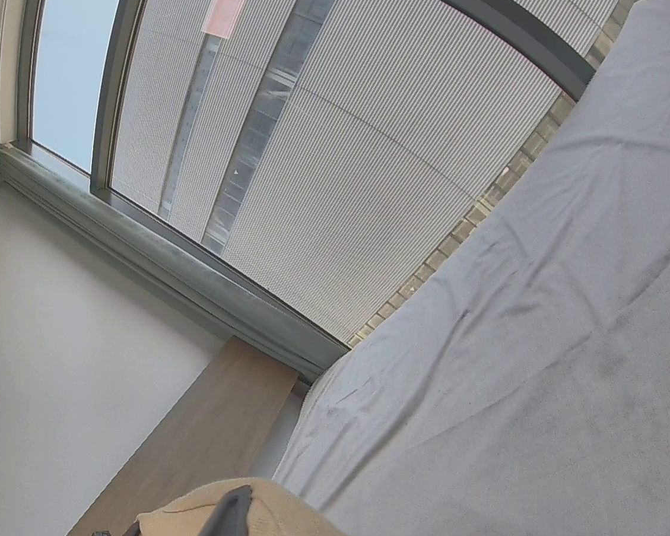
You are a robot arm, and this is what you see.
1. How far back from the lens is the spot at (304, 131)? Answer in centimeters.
about 115.5 cm
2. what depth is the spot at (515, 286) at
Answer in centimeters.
about 58.2 cm
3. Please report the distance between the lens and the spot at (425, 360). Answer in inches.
about 27.9 in
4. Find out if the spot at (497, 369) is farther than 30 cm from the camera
yes
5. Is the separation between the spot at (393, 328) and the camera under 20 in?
no
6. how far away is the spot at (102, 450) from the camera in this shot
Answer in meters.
about 0.770 m
